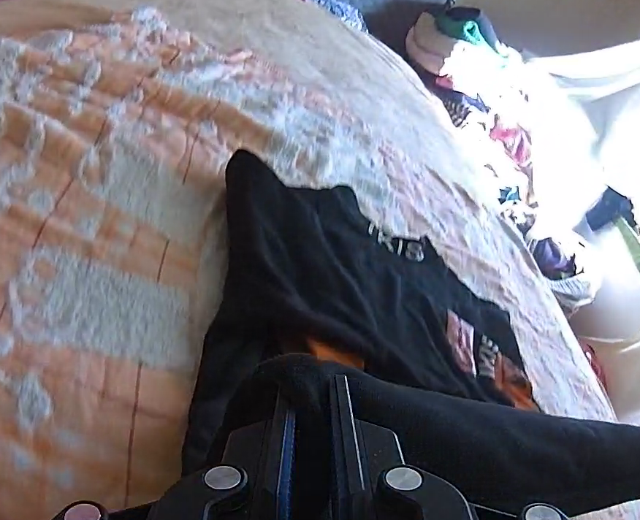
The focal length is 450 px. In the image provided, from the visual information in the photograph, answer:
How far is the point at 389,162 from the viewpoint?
28.20 inches

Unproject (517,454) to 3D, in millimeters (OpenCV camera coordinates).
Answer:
(70, 68, 138)

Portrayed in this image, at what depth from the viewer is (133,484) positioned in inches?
6.73

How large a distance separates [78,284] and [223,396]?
104mm

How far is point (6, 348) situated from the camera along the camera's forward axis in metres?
0.169

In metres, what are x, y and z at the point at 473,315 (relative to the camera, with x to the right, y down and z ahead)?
(0.176, 0.061, 0.491)

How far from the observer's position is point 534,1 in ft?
6.707

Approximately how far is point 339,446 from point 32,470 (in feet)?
0.470

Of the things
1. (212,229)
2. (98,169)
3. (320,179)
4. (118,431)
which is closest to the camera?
(118,431)

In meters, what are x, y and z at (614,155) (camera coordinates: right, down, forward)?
(1.495, -0.547, 1.891)

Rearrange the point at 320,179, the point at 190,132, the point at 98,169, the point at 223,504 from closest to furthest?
the point at 223,504 < the point at 98,169 < the point at 190,132 < the point at 320,179

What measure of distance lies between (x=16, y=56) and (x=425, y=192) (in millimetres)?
621

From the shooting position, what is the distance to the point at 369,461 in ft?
0.278

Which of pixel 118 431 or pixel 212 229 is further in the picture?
pixel 212 229

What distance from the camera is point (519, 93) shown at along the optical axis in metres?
1.805

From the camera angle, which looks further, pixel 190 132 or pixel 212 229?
pixel 190 132

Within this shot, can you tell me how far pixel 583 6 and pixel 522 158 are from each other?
1203mm

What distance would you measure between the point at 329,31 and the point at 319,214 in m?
1.113

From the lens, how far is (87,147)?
0.288 meters

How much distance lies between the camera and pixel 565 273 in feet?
5.397

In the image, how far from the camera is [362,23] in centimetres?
180.9

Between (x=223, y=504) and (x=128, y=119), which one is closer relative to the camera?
(x=223, y=504)

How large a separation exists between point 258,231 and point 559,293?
5.321 feet
